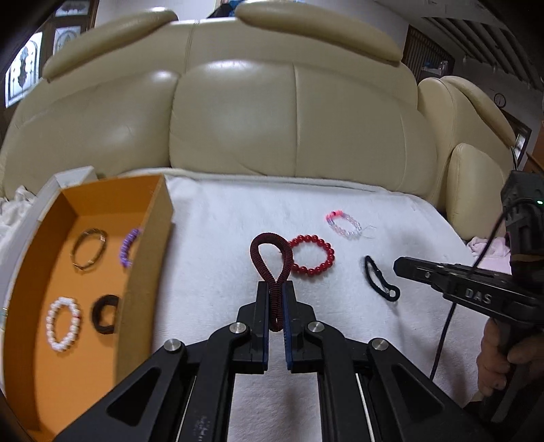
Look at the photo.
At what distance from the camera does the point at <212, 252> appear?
0.23 metres

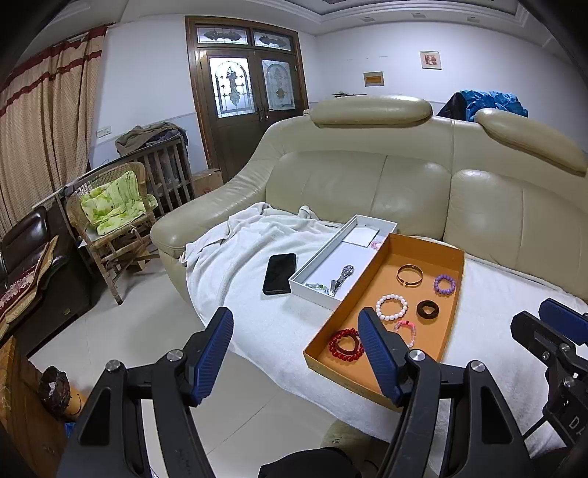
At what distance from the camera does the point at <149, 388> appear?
0.06 metres

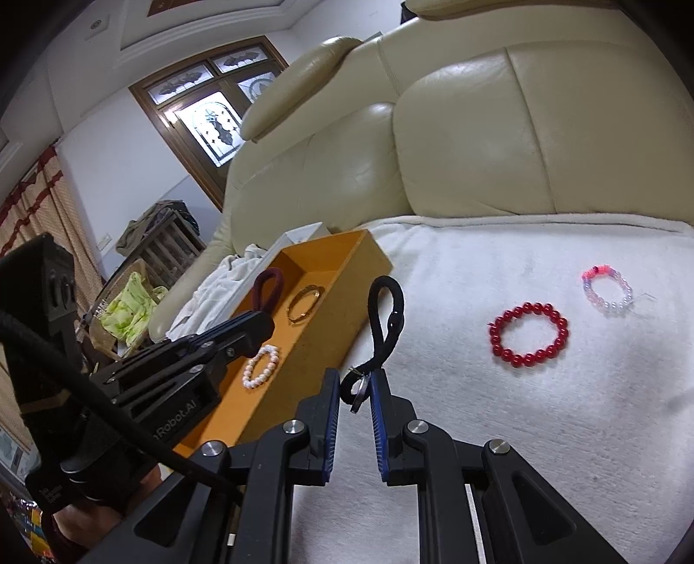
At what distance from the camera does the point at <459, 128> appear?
0.29 metres

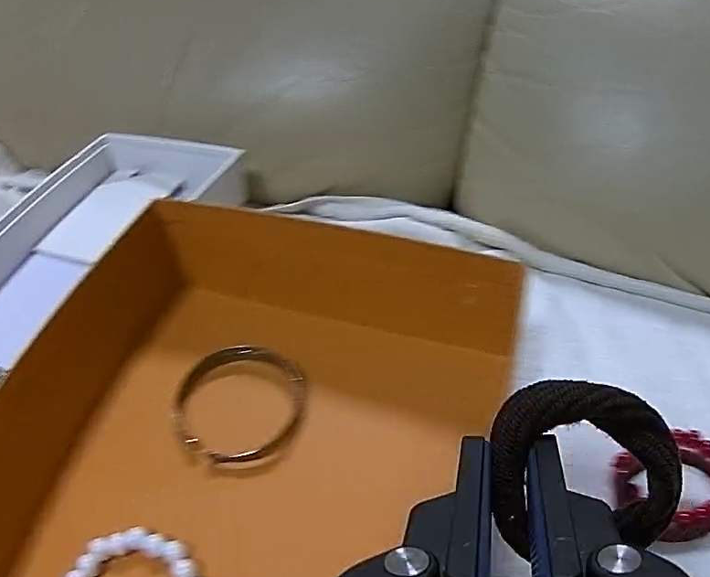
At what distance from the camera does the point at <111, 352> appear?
0.27 metres

